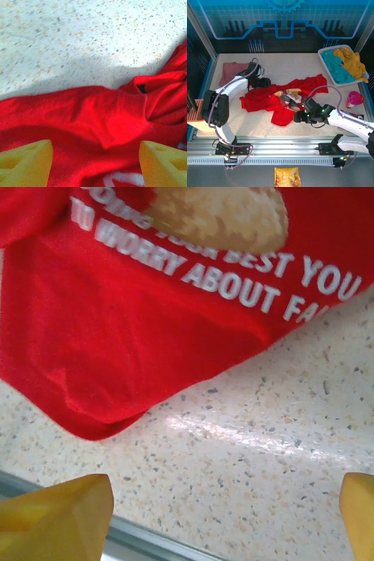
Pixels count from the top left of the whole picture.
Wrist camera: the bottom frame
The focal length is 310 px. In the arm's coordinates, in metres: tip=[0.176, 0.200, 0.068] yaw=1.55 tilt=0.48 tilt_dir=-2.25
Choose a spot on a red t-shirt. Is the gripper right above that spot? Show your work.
Red t-shirt: pixel (128, 336)
Where the gripper would land: (271, 429)
Gap right in the picture ≈ -0.071 m
Gap up in the picture ≈ 0.045 m
Picture right, in the arm's axes = (cos(yaw), sin(yaw)) = (cos(1.55), sin(1.55)) = (0.021, 1.000)
Picture up, in the arm's axes = (-sin(yaw), cos(yaw)) = (-1.000, 0.021)
Move = gap right * picture right + gap up * picture up = -0.071 * (0.021, 1.000) + 0.045 * (-1.000, 0.021) = (-0.046, -0.070) m
New position = tip + move = (0.176, 0.200) + (-0.046, -0.070) = (0.130, 0.130) m
Distance to move = sqrt((-0.046)^2 + (-0.070)^2) = 0.084 m
Lined up (within 0.02 m)? 0.084 >= 0.02, so no
